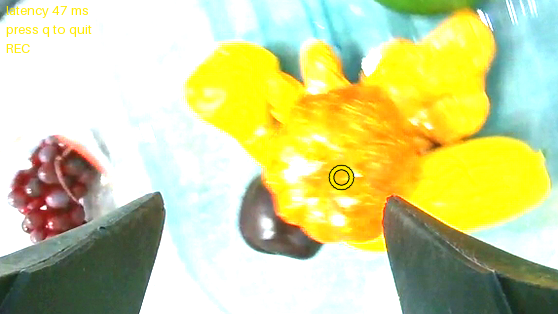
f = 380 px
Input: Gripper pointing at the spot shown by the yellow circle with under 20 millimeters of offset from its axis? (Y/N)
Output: N
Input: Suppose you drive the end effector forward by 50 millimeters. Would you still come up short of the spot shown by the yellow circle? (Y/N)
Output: N
